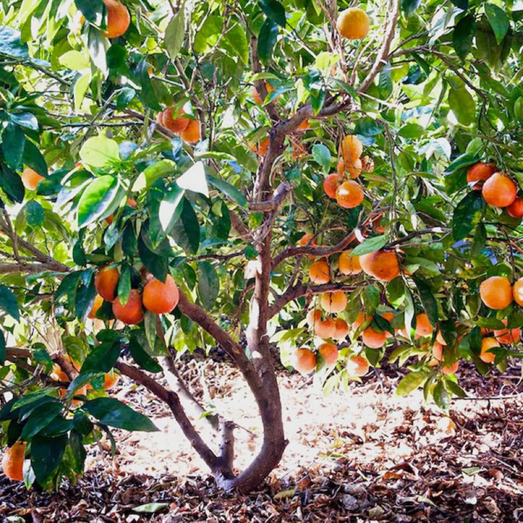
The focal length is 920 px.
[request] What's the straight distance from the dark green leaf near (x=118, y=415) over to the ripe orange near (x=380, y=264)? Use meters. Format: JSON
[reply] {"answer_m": 0.57}
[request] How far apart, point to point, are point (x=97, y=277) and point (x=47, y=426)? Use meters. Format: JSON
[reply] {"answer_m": 0.27}
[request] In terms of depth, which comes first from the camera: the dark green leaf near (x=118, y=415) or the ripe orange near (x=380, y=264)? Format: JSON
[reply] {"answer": "dark green leaf"}
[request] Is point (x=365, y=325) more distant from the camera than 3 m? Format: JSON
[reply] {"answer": false}
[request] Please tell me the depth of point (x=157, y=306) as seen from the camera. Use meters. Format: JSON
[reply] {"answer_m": 1.50}
